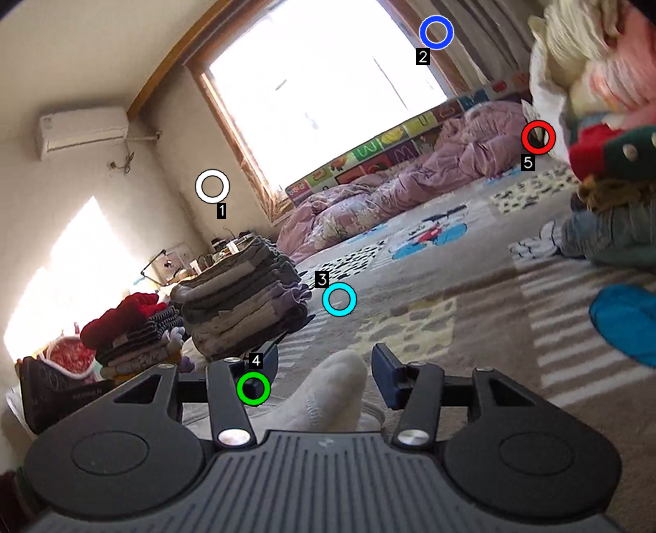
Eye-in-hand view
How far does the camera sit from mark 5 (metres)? 0.892
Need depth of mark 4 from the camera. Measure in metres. 0.096
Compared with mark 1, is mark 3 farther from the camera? no
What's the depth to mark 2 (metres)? 1.178
